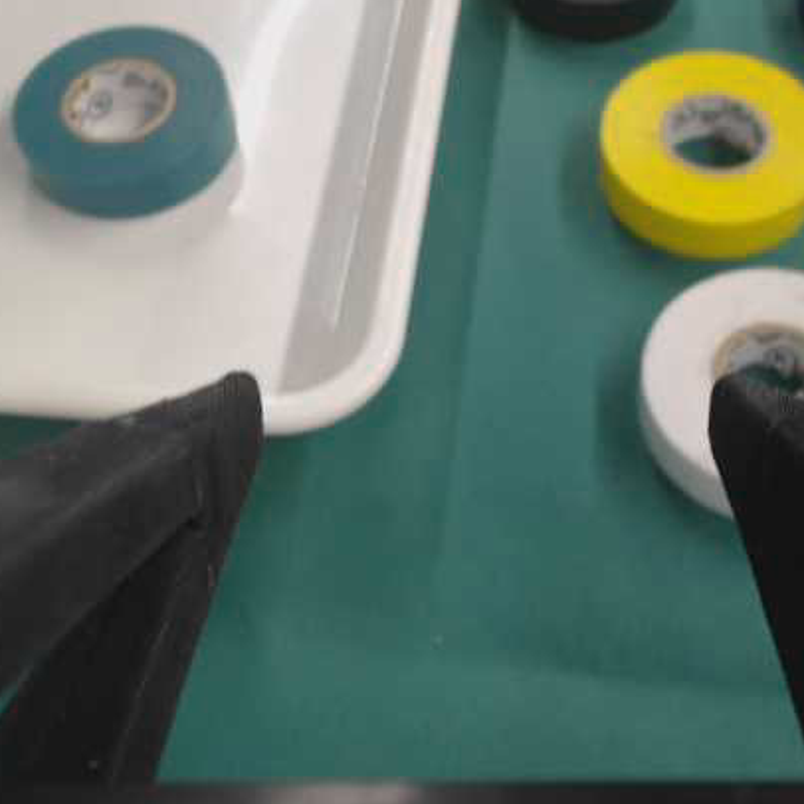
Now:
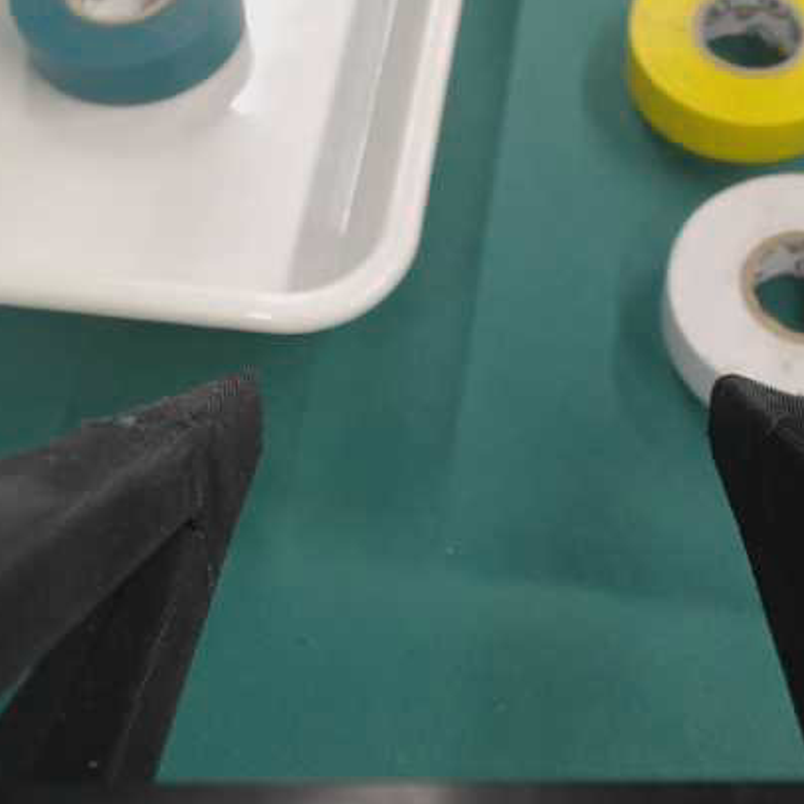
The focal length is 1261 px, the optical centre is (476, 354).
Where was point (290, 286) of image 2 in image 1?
[284, 386]
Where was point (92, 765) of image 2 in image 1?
on the gripper
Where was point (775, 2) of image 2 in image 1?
[738, 106]
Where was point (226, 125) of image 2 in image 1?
[219, 235]
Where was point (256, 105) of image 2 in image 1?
[247, 216]
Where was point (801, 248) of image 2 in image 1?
[769, 339]
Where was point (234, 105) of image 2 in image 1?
[227, 216]
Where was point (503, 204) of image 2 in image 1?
[485, 304]
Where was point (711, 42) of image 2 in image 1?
[679, 146]
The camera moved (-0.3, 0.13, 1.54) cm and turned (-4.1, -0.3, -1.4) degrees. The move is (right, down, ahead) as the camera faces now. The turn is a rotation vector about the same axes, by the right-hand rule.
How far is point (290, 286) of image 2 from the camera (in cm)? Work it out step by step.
In image 1: (284, 386)
Lens distortion: small
Corrected for the turn = (284, 386) rotated by (4.1, 0.3, 1.4) degrees = (291, 291)
Parallax in y = 291 - 286 = 5 px, too small to triangulate
Depth ~ 37.0 cm
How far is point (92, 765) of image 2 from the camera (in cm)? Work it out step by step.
In image 1: it moves with the camera, so can't triangulate
Depth ~ 12.4 cm
